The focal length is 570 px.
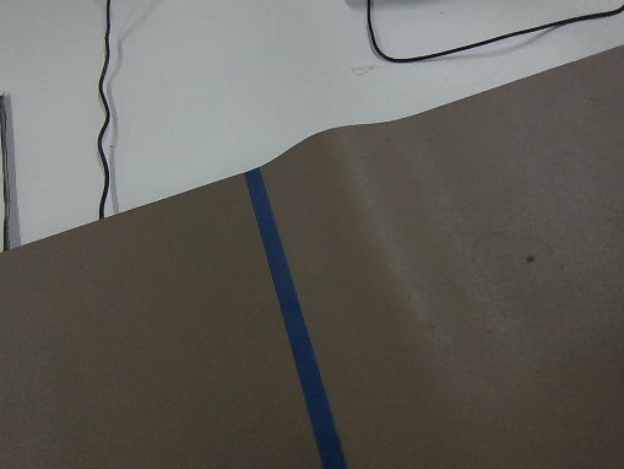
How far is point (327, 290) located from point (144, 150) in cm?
30.8

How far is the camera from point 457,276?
28.3cm

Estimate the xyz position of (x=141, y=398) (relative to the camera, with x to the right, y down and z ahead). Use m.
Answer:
(-0.083, 0.080, 0.280)

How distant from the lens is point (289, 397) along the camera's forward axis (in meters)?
0.27

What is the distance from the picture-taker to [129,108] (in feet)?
1.86

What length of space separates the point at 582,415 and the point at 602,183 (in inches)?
4.93

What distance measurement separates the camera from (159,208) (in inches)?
13.60

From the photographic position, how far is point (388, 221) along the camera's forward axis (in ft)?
1.01

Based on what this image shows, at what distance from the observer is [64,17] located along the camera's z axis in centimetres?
67.7

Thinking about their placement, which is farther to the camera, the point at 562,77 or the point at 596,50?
the point at 596,50

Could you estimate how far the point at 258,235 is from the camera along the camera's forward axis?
321 millimetres

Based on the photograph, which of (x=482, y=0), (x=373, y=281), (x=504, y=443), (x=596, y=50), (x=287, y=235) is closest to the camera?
(x=504, y=443)

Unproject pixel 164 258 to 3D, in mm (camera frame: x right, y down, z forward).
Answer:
(-83, 13, 324)

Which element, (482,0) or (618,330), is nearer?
(618,330)

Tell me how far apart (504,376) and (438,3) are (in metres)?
0.43

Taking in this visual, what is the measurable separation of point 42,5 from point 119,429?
0.61 m

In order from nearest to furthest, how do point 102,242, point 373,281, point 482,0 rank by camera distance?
point 373,281 → point 102,242 → point 482,0

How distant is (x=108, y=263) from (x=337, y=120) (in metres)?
0.26

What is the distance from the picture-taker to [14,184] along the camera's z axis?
53.6 centimetres

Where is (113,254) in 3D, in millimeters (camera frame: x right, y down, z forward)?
(-115, 12, 333)

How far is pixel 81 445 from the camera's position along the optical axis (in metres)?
0.27

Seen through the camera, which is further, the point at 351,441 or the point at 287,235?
the point at 287,235

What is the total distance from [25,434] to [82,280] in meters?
0.09
